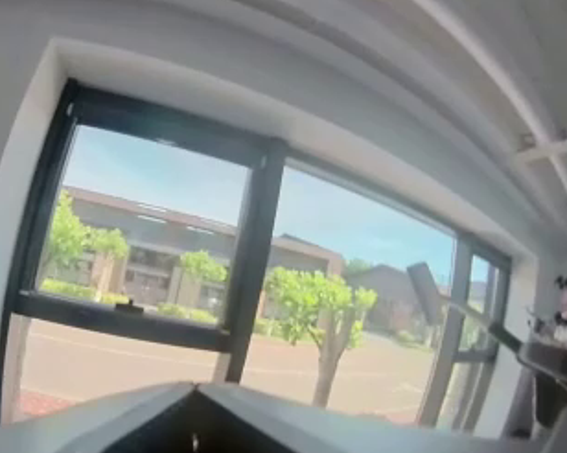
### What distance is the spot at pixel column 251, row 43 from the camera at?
0.801 m.

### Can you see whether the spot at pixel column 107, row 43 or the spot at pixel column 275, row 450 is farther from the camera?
The spot at pixel column 107, row 43.

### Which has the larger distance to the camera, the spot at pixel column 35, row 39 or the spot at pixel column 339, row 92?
The spot at pixel column 339, row 92.

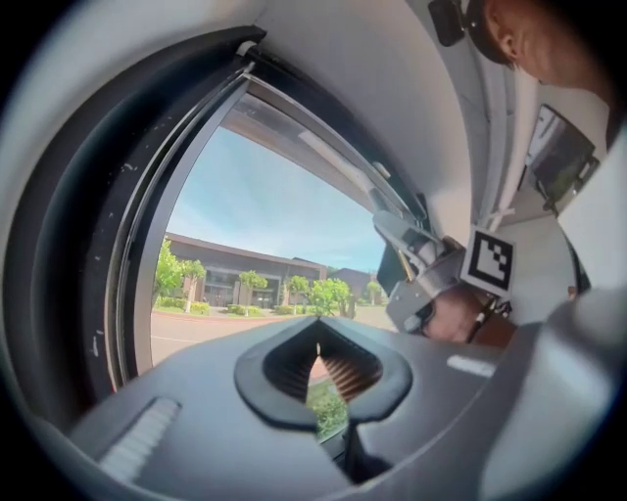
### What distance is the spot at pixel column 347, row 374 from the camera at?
0.076 m.

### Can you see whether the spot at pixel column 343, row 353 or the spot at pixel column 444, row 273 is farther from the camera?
The spot at pixel column 444, row 273.

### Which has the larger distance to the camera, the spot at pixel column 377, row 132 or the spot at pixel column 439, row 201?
The spot at pixel column 439, row 201.

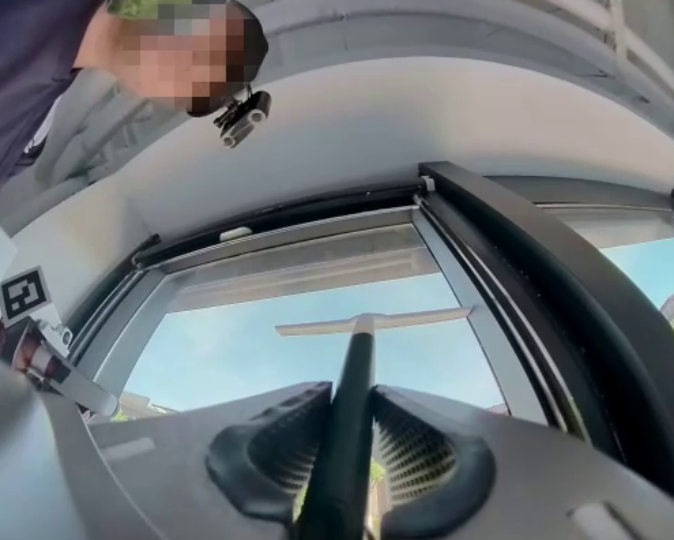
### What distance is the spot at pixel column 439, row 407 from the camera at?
0.070 m.

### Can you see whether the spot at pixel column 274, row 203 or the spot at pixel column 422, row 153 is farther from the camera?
The spot at pixel column 274, row 203.

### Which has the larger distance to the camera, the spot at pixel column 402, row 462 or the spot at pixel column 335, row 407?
The spot at pixel column 335, row 407.

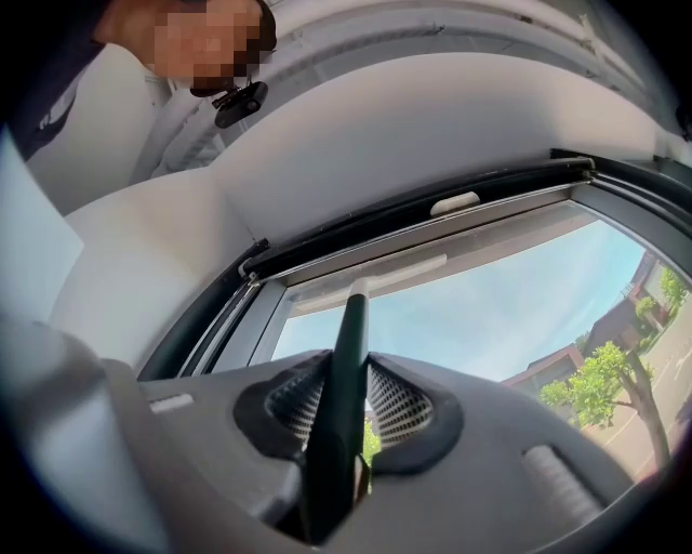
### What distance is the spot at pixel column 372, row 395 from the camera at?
0.095 m.

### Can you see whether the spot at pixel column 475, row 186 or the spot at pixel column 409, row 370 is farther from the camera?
The spot at pixel column 475, row 186.

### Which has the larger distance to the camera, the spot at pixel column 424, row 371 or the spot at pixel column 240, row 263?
The spot at pixel column 240, row 263.

